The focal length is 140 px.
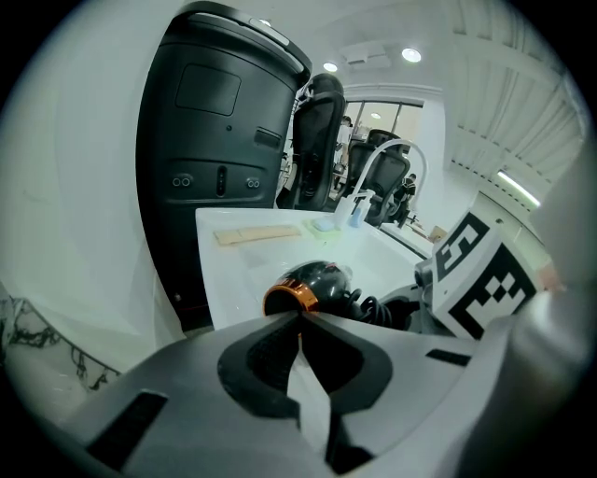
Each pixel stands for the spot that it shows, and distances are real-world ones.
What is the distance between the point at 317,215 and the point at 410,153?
548.2 cm

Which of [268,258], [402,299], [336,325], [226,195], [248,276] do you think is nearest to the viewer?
[336,325]

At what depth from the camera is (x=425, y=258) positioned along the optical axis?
71.7 cm

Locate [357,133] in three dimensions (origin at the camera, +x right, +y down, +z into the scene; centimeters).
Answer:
(251.1, -449.5, 476.1)

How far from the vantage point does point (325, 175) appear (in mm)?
659

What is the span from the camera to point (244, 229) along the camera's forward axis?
29.2 centimetres

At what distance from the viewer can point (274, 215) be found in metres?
0.382

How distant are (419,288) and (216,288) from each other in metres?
0.244

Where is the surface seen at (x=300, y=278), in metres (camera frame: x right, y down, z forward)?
(0.003, 0.035, 0.127)

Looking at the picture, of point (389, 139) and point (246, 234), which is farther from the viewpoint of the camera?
point (389, 139)

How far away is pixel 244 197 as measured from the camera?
0.472 m

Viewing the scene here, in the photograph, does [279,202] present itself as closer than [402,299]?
No

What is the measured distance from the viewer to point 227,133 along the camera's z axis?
0.314 meters

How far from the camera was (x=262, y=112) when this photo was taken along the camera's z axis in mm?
343

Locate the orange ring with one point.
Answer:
(284, 298)

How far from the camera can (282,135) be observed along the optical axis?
1.491 feet

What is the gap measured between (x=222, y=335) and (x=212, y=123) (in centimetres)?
45.3

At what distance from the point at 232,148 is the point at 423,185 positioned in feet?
1.732
